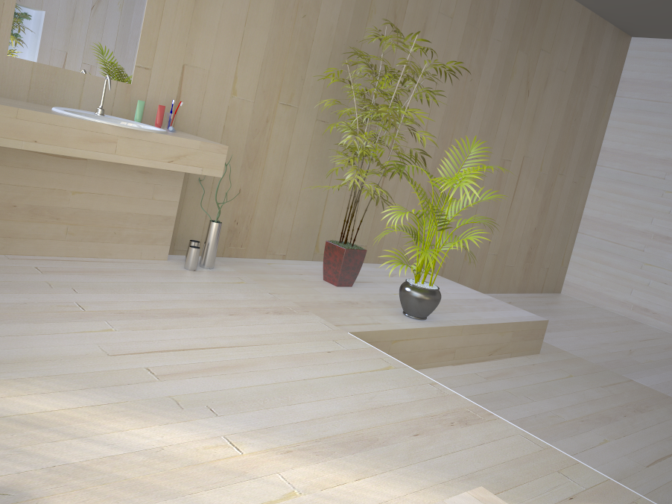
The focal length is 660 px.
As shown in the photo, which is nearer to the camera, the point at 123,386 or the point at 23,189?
the point at 123,386

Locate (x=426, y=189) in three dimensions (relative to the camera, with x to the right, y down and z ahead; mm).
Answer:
(777, -535, 5629)

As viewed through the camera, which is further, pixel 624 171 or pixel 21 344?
pixel 624 171

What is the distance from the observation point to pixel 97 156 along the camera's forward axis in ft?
10.3

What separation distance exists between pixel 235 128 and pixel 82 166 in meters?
1.05

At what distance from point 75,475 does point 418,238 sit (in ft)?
8.45

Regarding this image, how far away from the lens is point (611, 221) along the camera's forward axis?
7356 millimetres

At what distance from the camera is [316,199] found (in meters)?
4.84

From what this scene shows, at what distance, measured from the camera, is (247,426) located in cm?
218

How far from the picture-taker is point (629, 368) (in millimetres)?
5068

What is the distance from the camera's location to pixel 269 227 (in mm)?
4621

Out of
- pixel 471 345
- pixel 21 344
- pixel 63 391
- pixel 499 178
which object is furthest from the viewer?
pixel 499 178

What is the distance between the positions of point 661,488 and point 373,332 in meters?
1.53

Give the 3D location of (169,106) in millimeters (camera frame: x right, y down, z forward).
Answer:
(-984, -857, 3872)

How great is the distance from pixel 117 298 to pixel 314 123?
2.07 metres

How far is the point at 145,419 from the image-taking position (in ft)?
6.79

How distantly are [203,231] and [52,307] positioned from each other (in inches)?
60.9

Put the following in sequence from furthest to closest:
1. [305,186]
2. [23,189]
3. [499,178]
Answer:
[499,178], [305,186], [23,189]

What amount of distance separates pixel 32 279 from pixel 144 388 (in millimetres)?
1179

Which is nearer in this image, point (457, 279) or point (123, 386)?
point (123, 386)

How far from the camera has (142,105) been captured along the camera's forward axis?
368 cm

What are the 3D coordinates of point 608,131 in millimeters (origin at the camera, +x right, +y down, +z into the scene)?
(3105, -1371, 7407)

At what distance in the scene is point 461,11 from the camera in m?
5.29
